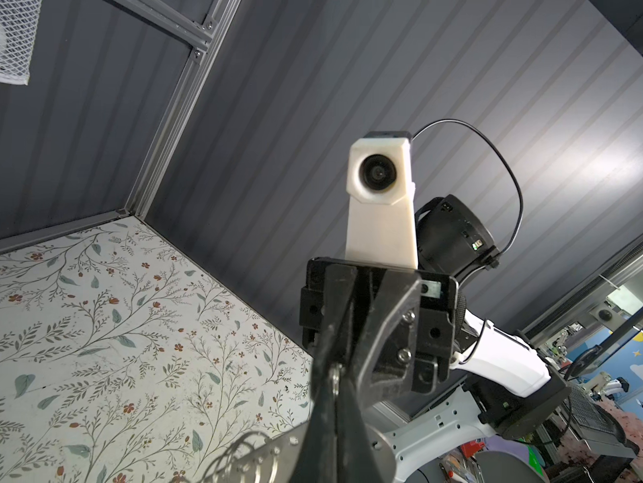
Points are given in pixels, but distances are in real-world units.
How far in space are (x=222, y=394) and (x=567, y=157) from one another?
2.777 ft

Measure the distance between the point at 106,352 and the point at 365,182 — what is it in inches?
21.63

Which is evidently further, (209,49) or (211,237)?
(211,237)

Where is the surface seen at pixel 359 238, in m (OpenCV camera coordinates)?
(0.025, -0.002, 0.177)

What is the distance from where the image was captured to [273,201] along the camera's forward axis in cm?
70.8

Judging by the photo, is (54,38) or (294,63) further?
(294,63)

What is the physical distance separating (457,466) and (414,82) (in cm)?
99.8

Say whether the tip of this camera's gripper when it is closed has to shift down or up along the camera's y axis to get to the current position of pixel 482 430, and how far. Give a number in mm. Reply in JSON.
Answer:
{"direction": "down", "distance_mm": 214}

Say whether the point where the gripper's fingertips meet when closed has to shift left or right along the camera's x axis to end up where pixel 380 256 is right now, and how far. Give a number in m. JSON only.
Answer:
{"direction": "right", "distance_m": 0.036}

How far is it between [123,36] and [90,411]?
0.560m

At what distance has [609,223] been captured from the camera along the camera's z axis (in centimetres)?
56.9

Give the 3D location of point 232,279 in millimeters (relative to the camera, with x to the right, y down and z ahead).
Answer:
(-258, 104, 807)

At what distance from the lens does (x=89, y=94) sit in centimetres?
48.9

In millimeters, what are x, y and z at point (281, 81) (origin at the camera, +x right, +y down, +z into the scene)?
(-88, -337, 616)

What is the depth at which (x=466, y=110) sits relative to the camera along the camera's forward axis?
0.559 metres

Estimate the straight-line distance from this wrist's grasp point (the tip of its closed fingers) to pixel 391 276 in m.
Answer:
0.077

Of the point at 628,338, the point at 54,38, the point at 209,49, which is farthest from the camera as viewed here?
the point at 209,49

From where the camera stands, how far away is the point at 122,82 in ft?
1.723

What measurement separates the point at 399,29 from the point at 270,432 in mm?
805

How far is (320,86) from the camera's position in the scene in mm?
602

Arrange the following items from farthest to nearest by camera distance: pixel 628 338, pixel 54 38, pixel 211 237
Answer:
pixel 211 237 → pixel 628 338 → pixel 54 38

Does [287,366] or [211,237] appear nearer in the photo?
[287,366]

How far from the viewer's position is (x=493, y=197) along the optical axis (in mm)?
598

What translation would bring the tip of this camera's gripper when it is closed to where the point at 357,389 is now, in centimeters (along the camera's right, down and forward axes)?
(1.0, -0.1, 0.4)

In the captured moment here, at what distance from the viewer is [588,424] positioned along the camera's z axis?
590 millimetres

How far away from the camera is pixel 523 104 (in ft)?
1.756

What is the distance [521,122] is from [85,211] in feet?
3.238
